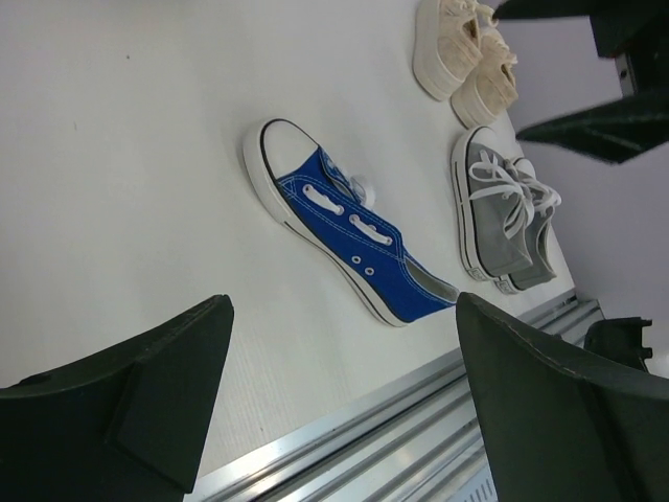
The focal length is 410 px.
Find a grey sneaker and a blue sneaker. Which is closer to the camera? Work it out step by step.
Grey sneaker: at (496, 213), depth ≈ 55.2 cm
Blue sneaker: at (309, 196), depth ≈ 36.5 cm
Compare the depths: 36.5 < 55.2
Closer to the camera: blue sneaker
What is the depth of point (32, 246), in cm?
26.6
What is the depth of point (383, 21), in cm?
61.8
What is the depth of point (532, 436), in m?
0.088
